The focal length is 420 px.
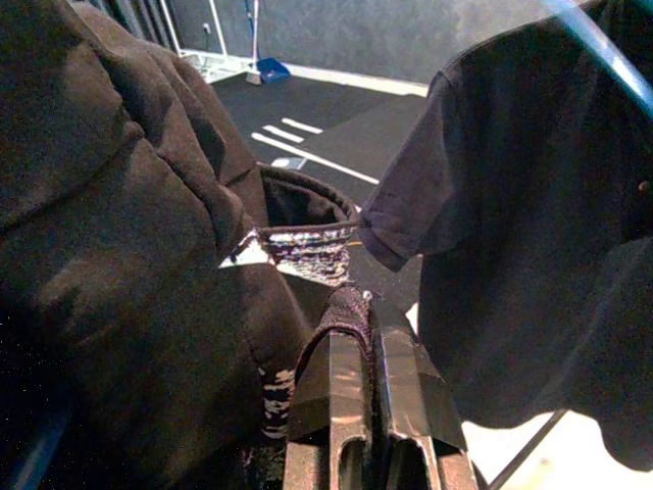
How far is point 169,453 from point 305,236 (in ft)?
0.226

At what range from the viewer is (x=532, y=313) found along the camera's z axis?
468 millimetres

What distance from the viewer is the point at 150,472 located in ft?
0.352

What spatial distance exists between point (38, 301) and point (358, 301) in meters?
0.066

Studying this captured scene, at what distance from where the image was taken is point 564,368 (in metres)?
0.497

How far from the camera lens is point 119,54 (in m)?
0.098

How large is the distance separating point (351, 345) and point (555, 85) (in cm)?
36.1

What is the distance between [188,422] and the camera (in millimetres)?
108

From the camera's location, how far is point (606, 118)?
344 mm

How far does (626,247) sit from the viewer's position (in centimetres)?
38.7

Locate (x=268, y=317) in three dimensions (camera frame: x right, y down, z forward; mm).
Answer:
(-17, 20, 112)

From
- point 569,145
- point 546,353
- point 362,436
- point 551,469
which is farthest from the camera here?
point 551,469

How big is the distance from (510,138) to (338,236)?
11.99 inches

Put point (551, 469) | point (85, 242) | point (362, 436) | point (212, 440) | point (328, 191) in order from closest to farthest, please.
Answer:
point (362, 436) → point (85, 242) → point (212, 440) → point (328, 191) → point (551, 469)

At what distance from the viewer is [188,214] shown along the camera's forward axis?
0.099 meters

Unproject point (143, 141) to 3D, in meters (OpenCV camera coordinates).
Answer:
(-0.044, -0.024, 0.097)

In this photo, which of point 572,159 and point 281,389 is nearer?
point 281,389

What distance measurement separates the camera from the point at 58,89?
0.275ft

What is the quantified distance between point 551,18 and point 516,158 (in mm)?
114

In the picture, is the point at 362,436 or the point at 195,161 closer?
the point at 362,436

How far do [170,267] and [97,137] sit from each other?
0.032 m

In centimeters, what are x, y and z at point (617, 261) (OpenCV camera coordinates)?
(27.4, 1.8, 39.8)
